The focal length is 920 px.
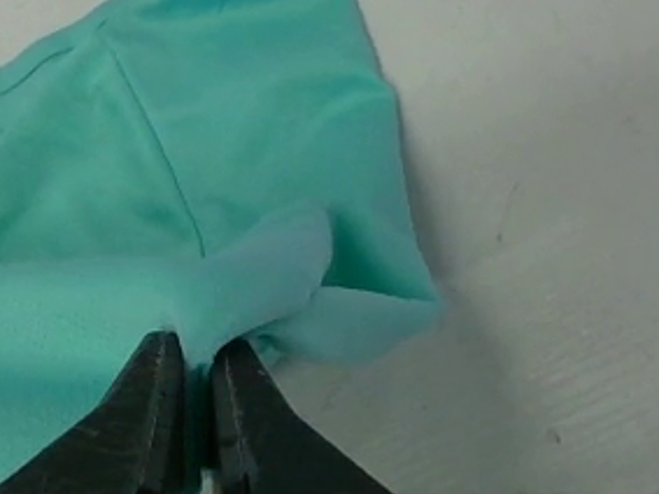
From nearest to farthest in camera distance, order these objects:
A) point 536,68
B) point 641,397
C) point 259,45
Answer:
1. point 641,397
2. point 536,68
3. point 259,45

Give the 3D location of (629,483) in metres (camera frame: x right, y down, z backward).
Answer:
(0.090, 0.072, -0.295)

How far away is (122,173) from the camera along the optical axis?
0.368 meters

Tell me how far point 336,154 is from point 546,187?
0.073 meters

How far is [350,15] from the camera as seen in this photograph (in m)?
0.358

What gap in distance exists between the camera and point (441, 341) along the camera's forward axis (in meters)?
0.321

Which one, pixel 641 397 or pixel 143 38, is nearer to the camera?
pixel 641 397

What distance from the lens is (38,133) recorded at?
1.255 feet

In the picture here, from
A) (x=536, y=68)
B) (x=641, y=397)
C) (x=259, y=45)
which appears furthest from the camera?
(x=259, y=45)

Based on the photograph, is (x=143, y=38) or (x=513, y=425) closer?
(x=513, y=425)

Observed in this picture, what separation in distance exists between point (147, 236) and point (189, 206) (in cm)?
2.1

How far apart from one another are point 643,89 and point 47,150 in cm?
23.3

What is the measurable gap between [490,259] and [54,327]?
182 mm

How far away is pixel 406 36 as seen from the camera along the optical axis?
0.351 meters

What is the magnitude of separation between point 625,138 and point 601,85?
0.82 inches

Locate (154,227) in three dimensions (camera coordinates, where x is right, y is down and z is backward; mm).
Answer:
(-69, -8, -355)

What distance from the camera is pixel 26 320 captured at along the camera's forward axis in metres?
0.178

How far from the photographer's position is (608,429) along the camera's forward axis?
0.985ft

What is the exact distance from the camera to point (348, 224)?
1.078 ft

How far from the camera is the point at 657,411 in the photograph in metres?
0.297

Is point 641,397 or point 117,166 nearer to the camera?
point 641,397

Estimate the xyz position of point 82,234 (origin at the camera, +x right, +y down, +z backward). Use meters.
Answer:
(-0.101, -0.005, -0.368)

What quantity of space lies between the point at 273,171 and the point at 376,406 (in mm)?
94
